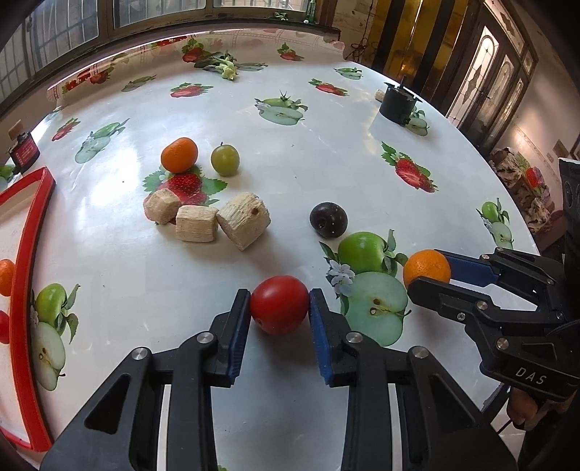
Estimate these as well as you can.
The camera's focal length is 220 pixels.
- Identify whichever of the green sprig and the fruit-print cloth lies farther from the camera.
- I'd go with the green sprig.
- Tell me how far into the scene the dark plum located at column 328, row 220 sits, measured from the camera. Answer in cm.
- Approximately 15.4 cm.
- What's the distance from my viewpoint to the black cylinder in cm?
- About 29.1 cm from the camera.
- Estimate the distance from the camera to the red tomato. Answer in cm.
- That's 10.6 cm.
